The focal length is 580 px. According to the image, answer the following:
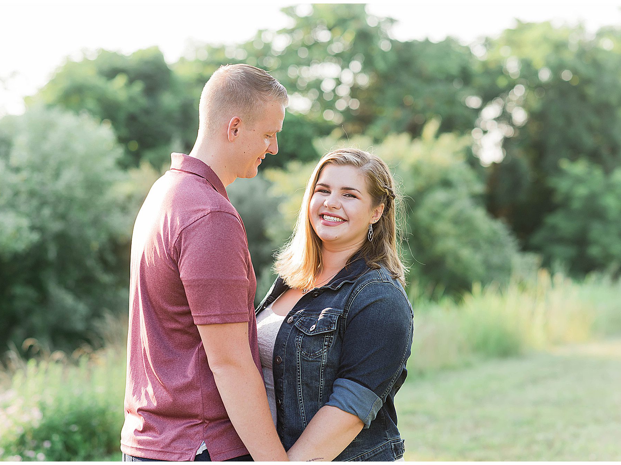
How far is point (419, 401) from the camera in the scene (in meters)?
6.61

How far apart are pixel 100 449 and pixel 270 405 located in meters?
3.34

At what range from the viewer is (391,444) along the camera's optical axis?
208cm

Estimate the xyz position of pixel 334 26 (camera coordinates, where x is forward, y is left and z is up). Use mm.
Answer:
(14636, -610, 5225)

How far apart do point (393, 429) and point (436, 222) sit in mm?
8924

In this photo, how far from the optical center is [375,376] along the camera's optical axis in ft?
6.08

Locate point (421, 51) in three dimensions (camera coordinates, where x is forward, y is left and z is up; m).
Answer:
(16.66, -3.18, 5.21)

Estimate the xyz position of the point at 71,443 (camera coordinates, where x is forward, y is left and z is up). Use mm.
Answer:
(4638, 1931, -1710)

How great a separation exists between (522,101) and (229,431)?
20.4 metres

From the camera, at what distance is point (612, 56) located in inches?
749

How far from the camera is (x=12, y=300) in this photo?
933 cm

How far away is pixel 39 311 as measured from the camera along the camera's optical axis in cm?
930

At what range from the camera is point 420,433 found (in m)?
5.62

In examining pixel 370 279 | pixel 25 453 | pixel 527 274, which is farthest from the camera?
pixel 527 274

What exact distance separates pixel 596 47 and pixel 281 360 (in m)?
20.7

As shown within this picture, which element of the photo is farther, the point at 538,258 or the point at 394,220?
the point at 538,258

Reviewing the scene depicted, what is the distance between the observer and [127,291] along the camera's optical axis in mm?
10363

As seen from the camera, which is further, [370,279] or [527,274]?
[527,274]

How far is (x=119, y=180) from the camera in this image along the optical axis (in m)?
10.1

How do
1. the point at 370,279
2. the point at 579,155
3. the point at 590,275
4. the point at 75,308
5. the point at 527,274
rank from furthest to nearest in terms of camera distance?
the point at 579,155 > the point at 590,275 > the point at 527,274 > the point at 75,308 > the point at 370,279

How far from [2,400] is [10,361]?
403cm

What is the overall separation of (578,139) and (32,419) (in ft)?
64.2

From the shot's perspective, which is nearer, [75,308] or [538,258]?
[75,308]
